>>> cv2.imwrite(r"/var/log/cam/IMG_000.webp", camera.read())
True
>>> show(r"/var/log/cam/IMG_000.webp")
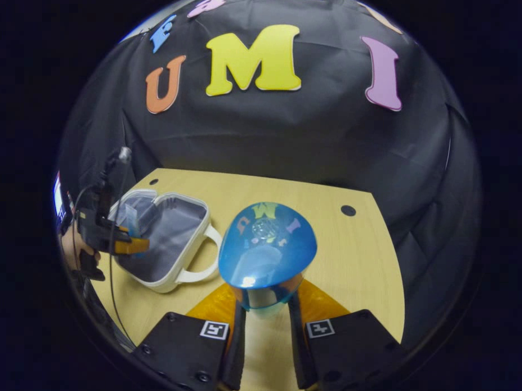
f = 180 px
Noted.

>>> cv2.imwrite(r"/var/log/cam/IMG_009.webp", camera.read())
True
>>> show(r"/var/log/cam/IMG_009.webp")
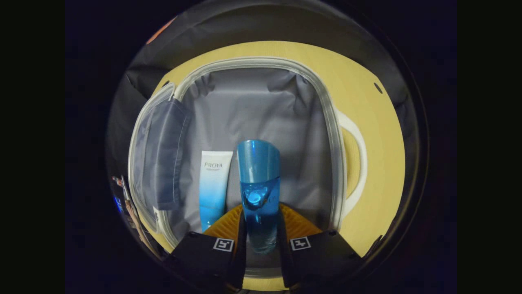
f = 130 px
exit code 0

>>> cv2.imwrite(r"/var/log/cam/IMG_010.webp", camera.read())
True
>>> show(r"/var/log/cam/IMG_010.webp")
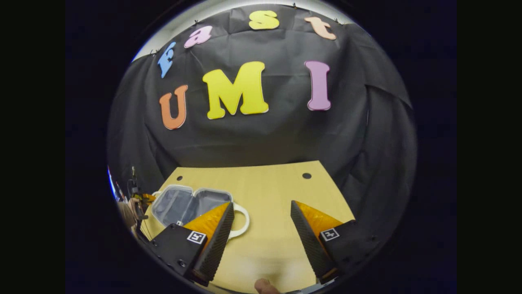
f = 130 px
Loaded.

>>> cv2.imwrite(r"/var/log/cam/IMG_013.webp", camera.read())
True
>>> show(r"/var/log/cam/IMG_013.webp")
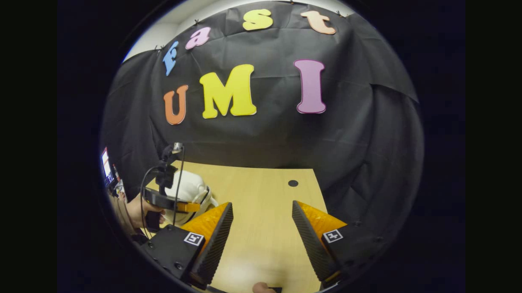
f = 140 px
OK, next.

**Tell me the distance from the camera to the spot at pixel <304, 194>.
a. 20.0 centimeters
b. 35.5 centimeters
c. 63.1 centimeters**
c

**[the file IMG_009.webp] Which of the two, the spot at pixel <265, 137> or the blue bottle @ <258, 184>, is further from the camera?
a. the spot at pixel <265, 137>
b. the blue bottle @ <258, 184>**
a

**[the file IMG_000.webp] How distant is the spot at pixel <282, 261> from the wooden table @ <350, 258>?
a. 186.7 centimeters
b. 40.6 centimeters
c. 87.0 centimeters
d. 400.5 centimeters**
b

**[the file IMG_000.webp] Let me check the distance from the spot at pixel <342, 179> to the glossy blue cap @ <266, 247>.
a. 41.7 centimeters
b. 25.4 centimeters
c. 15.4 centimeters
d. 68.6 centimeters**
d

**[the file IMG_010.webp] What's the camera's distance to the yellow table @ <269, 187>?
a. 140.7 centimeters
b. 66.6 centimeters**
b

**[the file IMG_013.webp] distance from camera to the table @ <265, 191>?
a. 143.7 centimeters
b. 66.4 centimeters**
b

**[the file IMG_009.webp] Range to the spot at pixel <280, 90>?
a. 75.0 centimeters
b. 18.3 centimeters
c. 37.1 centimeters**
b

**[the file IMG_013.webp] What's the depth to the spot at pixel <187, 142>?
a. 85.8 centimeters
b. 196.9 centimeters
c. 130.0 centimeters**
a

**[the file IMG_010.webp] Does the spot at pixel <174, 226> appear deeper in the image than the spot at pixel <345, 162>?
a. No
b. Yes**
a

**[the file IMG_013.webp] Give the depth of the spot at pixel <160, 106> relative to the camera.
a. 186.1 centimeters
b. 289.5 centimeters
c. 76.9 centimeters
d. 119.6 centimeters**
c

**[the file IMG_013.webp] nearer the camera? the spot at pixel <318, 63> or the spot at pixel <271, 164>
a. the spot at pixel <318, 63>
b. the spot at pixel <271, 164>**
a

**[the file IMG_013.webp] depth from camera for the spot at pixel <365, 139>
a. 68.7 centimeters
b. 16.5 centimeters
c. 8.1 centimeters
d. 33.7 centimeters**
a

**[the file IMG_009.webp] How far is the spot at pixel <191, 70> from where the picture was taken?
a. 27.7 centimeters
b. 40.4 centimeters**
a

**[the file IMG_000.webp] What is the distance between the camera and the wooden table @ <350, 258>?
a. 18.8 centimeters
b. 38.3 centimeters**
b

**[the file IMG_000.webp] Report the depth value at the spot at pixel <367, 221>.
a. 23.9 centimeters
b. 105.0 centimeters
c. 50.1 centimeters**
c

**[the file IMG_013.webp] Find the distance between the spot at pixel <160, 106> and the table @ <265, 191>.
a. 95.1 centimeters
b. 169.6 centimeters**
a

